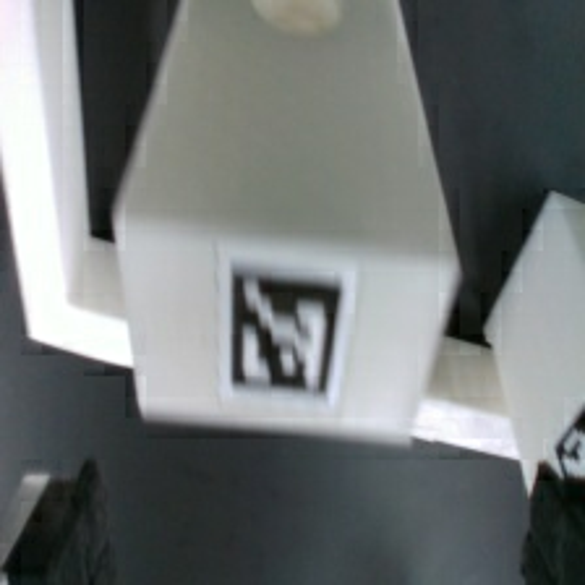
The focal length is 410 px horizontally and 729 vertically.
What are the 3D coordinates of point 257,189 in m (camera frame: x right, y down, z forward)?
(-0.007, -0.010, 0.076)

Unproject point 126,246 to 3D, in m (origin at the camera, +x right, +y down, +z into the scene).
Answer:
(-0.029, -0.004, 0.071)

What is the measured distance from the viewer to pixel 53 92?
0.546ft

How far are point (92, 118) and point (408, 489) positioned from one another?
25.2cm

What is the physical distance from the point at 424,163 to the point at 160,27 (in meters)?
0.134

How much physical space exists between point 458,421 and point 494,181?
8.0cm

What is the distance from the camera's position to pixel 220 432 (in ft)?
0.941

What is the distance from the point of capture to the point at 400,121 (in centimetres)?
9.1

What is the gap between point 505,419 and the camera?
9.34 inches

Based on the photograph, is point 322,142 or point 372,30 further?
point 372,30

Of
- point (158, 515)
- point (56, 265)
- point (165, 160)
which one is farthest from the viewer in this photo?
point (158, 515)

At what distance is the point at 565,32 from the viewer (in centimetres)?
17.7

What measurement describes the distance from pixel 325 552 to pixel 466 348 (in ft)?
0.536

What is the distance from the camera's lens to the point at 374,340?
3.13 inches

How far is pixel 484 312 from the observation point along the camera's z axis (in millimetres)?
242

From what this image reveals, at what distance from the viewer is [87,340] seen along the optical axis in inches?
8.25

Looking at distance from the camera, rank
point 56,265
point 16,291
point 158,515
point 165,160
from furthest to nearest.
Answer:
point 158,515 → point 16,291 → point 56,265 → point 165,160

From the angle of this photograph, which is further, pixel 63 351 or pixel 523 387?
pixel 63 351

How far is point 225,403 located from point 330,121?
41 millimetres

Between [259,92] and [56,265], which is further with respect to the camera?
[56,265]

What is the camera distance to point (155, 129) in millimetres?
80

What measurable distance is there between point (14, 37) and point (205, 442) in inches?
7.31

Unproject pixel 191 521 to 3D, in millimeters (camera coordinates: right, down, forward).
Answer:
(-84, 105, 332)
